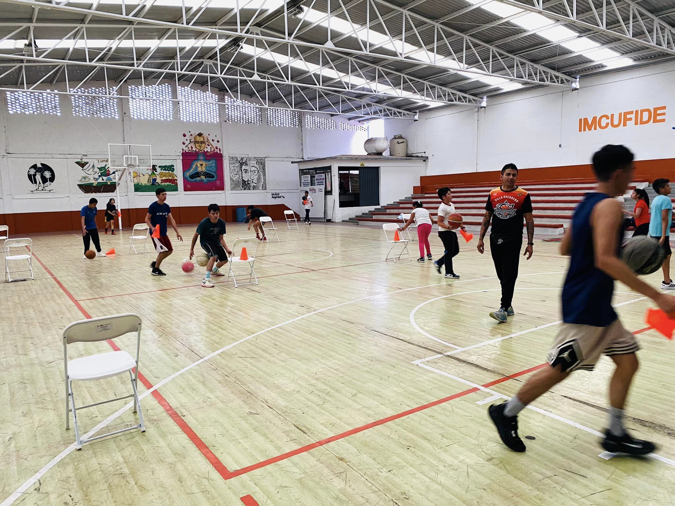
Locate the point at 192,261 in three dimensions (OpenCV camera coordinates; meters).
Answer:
(-3.47, 0.20, 11.40)

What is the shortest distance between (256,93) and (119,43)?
935 cm

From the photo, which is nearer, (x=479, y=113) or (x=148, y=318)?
(x=148, y=318)

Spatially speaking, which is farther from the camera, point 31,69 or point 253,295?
point 31,69

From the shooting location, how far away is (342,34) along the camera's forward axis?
16.5 meters

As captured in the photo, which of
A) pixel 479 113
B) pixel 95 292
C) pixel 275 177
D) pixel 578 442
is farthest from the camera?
pixel 275 177

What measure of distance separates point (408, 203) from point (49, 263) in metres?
17.5

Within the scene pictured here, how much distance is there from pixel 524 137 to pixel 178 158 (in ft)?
55.3

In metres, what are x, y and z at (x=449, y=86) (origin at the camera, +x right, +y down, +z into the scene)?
(5.14, -7.69, 21.92)

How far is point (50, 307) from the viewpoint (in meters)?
7.11

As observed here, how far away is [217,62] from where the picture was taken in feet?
61.4

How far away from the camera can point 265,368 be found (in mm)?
4430

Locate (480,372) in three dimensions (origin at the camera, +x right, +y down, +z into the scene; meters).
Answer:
(1.25, 1.04, 4.15)

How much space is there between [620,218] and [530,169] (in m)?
20.8

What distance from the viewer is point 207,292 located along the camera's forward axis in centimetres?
797

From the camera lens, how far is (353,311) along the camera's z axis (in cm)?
651

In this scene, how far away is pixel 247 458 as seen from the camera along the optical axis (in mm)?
2904

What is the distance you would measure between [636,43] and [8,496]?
19018 mm

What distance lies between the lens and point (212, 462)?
9.43ft

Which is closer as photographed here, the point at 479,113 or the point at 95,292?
the point at 95,292

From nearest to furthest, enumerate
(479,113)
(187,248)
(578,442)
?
(578,442), (187,248), (479,113)

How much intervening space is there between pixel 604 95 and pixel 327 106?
14291 millimetres

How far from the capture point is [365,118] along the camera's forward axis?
28969 millimetres
